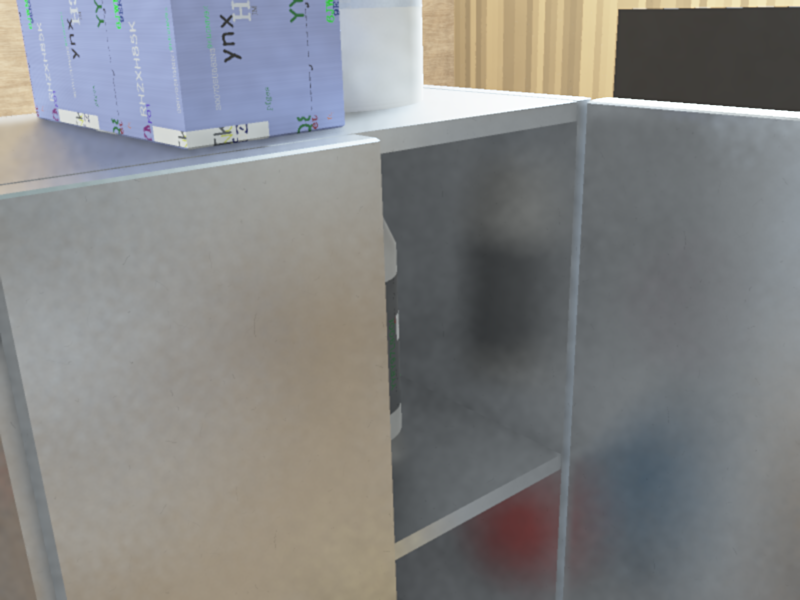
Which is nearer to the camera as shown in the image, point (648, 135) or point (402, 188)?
point (648, 135)

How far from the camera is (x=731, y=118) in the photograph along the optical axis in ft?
0.989

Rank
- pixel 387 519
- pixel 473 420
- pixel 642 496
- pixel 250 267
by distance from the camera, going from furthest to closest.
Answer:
pixel 473 420, pixel 642 496, pixel 387 519, pixel 250 267

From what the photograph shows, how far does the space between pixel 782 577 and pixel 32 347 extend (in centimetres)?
29.7

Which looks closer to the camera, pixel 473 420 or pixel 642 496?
pixel 642 496

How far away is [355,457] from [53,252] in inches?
5.23

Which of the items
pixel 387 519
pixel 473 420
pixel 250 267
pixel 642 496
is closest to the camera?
pixel 250 267

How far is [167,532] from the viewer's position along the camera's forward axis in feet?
0.824

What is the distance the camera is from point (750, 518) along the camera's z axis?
13.24 inches

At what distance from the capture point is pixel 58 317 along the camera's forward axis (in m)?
0.213

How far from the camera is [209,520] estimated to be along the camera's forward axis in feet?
0.854

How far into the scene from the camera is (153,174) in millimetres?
220

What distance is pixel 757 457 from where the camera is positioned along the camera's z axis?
32.7 centimetres

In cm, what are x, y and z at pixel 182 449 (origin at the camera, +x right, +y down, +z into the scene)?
(-6.6, 4.6, 24.7)

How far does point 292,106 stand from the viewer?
0.901 feet

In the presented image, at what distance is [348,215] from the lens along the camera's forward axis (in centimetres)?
26.6

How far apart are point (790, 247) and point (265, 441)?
20.0cm

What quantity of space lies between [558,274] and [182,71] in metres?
0.202

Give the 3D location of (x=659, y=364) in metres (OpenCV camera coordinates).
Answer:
(0.113, 0.028, 0.353)

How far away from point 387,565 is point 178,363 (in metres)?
0.133

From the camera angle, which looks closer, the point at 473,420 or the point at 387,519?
the point at 387,519

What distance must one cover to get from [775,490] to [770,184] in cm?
12.2

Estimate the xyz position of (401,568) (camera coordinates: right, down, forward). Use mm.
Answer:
(1, 183, 553)
